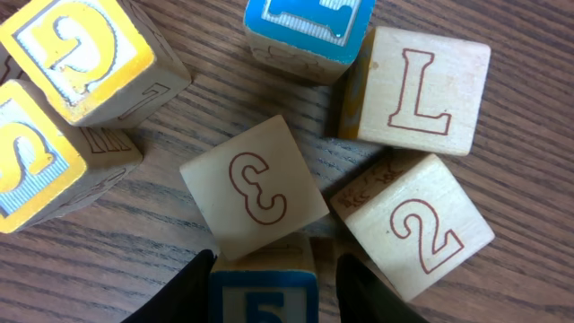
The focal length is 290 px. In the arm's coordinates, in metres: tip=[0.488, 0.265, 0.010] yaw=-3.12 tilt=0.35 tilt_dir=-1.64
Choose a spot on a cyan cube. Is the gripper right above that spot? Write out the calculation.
Cyan cube: pixel (306, 32)
Going straight down, the gripper lands at: (283, 267)
Offset right in the image ≈ 0.004 m
Offset up in the image ≈ 0.068 m
Image right, in the arm's axes = (cos(yaw), sin(yaw)) = (cos(-3.12), sin(-3.12)) = (-1.000, -0.022)
Image up, in the arm's axes = (-sin(yaw), cos(yaw)) = (0.022, -1.000)
Move = offset right · image right + offset up · image up = 0.004 · (-1.000, -0.022) + 0.068 · (0.022, -1.000) = (-0.003, -0.068) m
Target = tip + move = (0.488, 0.265) + (-0.003, -0.068) = (0.485, 0.197) m
Distance to move = √((-0.003)² + (-0.068)²) = 0.068 m
Lined up (within 0.02 m)? 0.068 ≥ 0.02, so no
